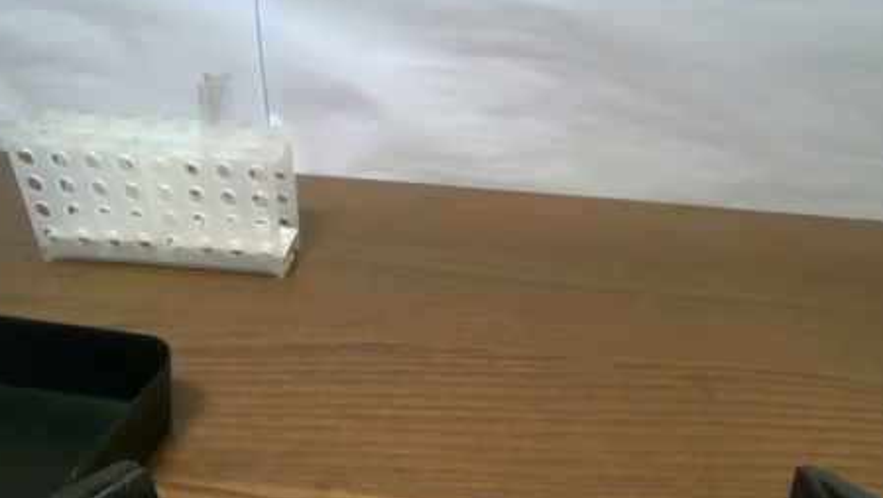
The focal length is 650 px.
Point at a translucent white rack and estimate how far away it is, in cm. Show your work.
Position in the image: (160, 191)
Opposite edges: (21, 183), (296, 202)
Apparent span = √((296 - 21)² + (202 - 183)²) = 276 px
True span ≈ 18.3 cm
Distance from the camera = focal length · true span / apparent span = 650 · 18.3 / 276 = 43.1 cm
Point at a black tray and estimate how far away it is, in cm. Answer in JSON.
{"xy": [54, 408], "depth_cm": 34.1}
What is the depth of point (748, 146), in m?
0.600
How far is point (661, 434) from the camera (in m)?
0.360
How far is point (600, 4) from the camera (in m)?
0.542
